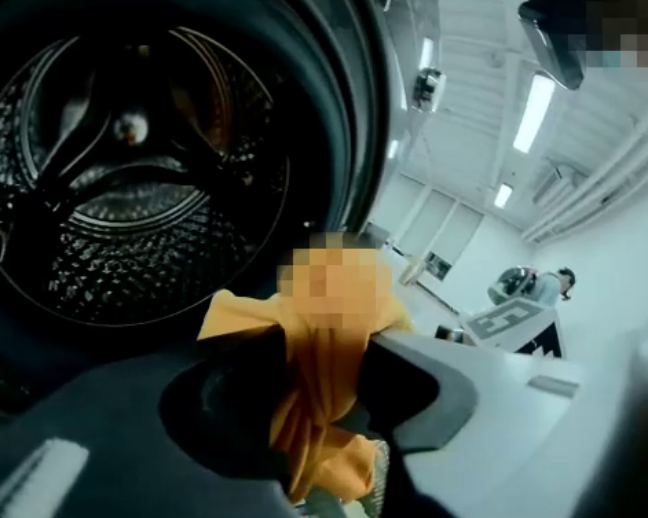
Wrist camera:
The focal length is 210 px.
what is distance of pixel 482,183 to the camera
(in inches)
143.3 in.
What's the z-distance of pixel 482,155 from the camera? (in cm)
Approximately 284.5 cm.
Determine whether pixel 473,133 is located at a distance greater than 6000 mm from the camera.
No
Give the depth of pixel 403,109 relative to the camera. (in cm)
That's 18.7 cm.
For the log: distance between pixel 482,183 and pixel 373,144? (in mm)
Estimated: 5020 mm.
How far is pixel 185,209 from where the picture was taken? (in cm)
It's about 50.7 cm away.
